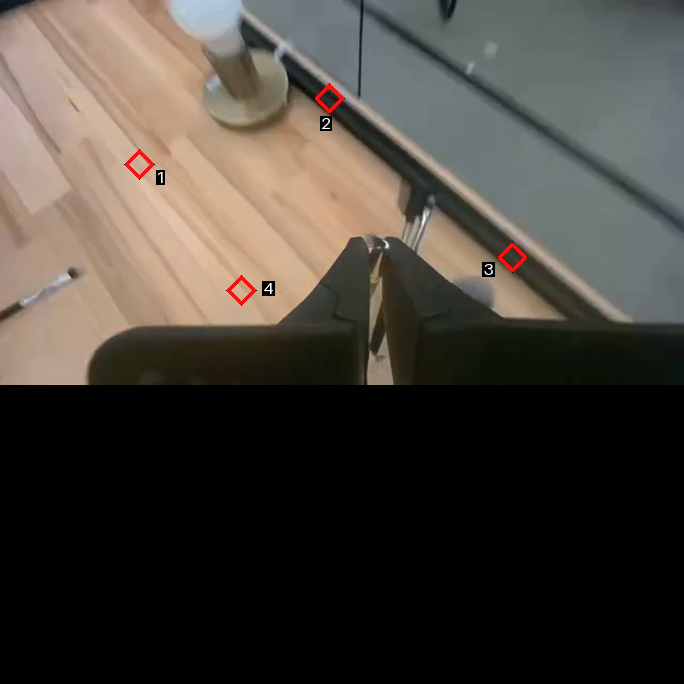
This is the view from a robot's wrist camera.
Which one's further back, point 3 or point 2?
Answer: point 2
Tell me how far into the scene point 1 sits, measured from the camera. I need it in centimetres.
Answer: 36 centimeters
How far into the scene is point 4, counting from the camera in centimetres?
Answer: 31 centimeters
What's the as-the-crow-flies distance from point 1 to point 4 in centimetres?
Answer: 17 centimeters
